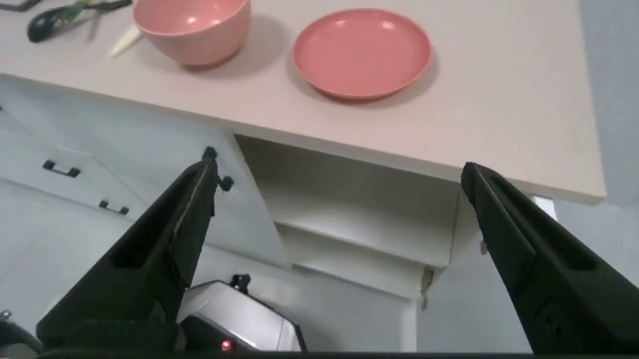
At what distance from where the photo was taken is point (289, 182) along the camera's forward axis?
0.792 metres

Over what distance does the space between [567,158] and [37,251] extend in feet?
5.370

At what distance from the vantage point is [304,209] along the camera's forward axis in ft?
2.482

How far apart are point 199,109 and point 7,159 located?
0.968 metres

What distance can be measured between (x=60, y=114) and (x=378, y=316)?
91.3 cm

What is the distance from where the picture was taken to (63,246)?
4.022 ft

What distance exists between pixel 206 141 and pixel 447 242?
52.1cm

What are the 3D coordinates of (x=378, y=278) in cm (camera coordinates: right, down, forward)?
(17.4, 28.4, 92.2)

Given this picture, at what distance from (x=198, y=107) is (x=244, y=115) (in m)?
0.064

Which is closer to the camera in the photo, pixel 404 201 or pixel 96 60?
pixel 96 60

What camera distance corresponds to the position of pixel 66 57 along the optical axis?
0.495 meters

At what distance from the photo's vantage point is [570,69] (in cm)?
41.9

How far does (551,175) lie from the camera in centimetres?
33.7

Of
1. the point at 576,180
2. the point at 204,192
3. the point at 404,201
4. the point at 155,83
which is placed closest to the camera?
the point at 204,192

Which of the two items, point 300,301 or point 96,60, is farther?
point 300,301

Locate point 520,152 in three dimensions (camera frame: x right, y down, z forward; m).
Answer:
(0.223, -0.030, 0.353)

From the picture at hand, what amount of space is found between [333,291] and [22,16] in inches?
38.19

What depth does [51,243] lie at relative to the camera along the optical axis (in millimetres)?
1238

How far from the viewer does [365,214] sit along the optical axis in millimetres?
733

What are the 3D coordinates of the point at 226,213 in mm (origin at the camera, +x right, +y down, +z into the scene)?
(-208, 79, 739)

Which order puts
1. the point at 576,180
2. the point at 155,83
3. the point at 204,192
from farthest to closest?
the point at 155,83, the point at 576,180, the point at 204,192

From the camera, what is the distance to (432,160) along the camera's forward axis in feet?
1.155

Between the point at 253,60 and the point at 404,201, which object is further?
the point at 404,201
